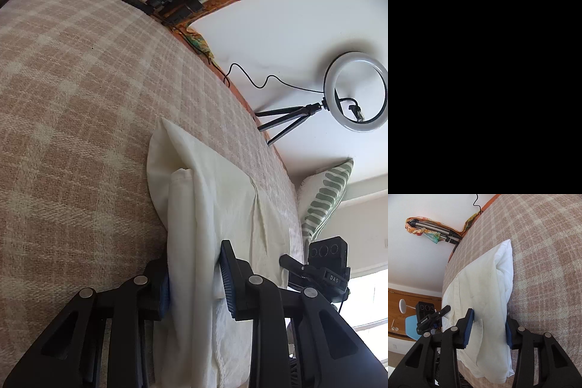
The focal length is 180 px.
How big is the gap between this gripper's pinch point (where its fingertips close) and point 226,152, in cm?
14.2

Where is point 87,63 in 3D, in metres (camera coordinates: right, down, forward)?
(-0.081, -0.099, 0.094)

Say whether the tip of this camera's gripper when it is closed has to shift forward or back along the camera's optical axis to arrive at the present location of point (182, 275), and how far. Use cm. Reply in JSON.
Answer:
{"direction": "back", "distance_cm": 4.3}

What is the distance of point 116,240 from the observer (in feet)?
0.30

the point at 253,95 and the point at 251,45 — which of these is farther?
the point at 253,95

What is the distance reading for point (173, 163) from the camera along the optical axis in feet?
0.40

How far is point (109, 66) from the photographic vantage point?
0.363ft

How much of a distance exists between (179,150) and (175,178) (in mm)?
22

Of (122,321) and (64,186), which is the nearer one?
(122,321)

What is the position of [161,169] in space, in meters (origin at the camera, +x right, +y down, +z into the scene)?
(-0.022, -0.016, 0.121)

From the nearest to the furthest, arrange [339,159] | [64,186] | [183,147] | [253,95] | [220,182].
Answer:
[64,186], [183,147], [220,182], [253,95], [339,159]

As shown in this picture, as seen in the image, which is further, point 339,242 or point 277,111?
point 277,111

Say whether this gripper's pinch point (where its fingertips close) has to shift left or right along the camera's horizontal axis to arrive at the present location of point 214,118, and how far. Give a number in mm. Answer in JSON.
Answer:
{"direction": "right", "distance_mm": 24}

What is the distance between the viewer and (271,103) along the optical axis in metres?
0.47

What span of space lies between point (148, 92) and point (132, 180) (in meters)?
0.09

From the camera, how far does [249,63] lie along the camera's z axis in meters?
0.34

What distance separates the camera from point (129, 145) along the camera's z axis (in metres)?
0.12

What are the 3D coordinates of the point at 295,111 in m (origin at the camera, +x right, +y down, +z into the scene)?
(0.273, -0.225, 0.407)

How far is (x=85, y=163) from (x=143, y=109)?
0.228ft

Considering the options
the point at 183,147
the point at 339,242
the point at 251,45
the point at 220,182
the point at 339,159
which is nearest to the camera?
the point at 183,147

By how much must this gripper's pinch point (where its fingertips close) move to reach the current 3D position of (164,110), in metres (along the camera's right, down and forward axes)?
(-0.030, -0.113, 0.023)

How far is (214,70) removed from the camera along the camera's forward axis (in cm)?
31.4

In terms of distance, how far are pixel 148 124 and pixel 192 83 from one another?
0.410 ft

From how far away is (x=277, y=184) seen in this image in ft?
1.52

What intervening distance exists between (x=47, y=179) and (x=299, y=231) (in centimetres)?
83.8

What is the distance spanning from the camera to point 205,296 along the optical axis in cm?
8.3

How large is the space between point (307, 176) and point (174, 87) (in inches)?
37.05
